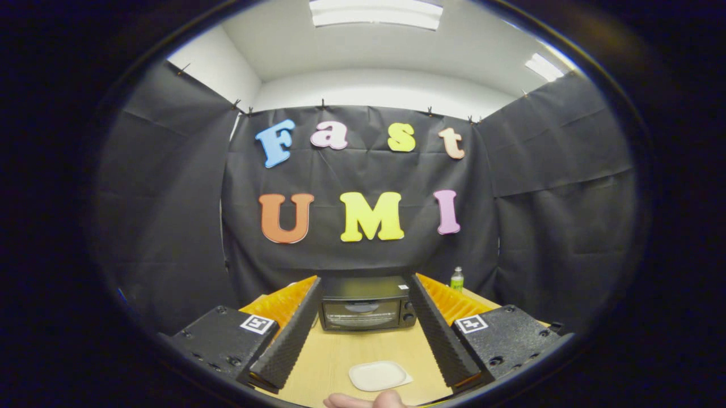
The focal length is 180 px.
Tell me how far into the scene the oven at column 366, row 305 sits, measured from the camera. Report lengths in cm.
~51.0 cm
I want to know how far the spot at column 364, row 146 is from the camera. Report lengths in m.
~1.072 m
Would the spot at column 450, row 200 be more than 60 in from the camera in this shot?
No
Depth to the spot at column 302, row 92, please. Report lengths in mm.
~1192 mm
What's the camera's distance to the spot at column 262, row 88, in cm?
~118.0 cm
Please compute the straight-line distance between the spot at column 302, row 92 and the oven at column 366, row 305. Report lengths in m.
~1.739 m
